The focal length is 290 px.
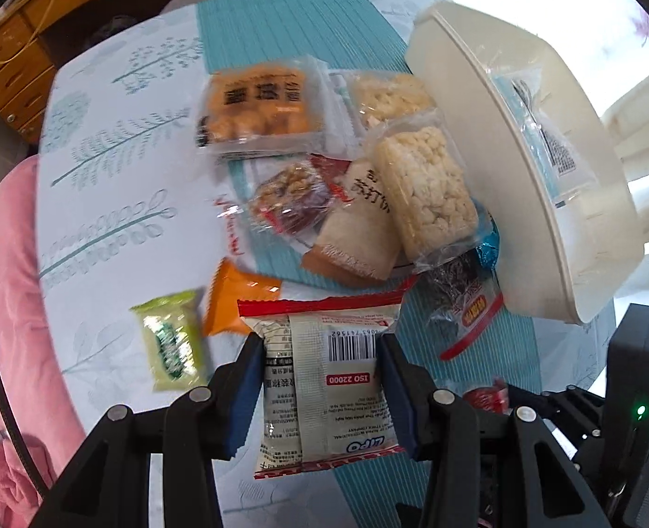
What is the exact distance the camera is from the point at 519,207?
0.177 meters

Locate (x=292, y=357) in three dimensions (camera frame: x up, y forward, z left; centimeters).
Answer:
(-3.5, 10.4, 1.2)

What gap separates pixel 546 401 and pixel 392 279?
0.146 m

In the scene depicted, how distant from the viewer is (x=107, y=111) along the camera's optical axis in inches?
7.80

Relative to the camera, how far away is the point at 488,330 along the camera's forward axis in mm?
224

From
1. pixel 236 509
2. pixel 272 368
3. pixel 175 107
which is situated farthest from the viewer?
pixel 175 107

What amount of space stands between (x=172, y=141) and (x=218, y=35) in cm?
15.1

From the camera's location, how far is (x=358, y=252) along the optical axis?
19.6 cm

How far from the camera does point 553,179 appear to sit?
0.197 meters

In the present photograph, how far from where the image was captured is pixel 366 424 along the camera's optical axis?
0.341ft

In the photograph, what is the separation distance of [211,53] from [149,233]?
19.9 cm

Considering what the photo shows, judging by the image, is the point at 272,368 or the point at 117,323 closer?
the point at 272,368

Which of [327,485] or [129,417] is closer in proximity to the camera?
[129,417]

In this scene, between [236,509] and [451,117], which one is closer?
[236,509]

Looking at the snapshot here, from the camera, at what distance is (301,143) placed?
0.597 feet

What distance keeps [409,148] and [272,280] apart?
12.8 centimetres

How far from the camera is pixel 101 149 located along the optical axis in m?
0.193

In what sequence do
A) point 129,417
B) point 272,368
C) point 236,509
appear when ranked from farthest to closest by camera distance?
point 236,509, point 272,368, point 129,417

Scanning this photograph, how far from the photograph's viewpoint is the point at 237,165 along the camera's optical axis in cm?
21.0

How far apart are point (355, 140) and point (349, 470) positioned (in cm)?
25.2

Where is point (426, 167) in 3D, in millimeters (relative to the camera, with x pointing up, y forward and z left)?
(64, 175, -67)

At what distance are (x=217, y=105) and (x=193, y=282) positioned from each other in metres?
0.128

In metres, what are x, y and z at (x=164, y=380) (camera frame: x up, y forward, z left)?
(-0.079, 0.163, 0.109)
